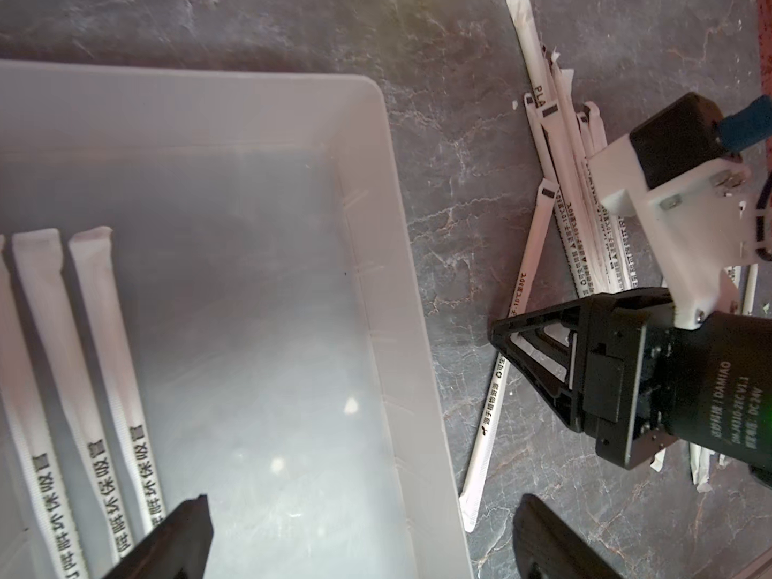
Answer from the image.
(1) What tool-frame translation puts the tip on the storage box located at 236,173?
Solution: 6 cm to the left, 6 cm up and 13 cm forward, gripper frame.
